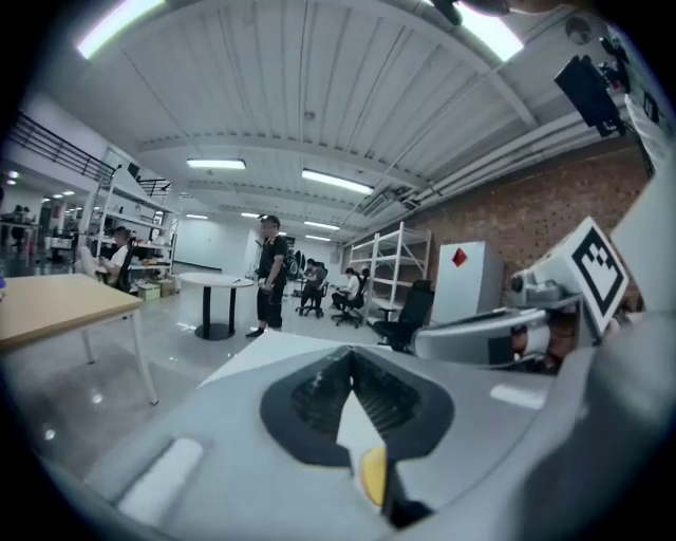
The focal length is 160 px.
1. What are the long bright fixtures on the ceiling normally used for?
Lighting the room
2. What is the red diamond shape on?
The red diamond shape is on the front of the tall white cabinet.
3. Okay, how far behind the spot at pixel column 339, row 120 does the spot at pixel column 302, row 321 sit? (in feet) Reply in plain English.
By about 4.1 ft.
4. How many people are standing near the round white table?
One person is standing near the round white table.
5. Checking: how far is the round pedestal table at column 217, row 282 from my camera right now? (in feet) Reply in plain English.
Depth: 4.7 ft.
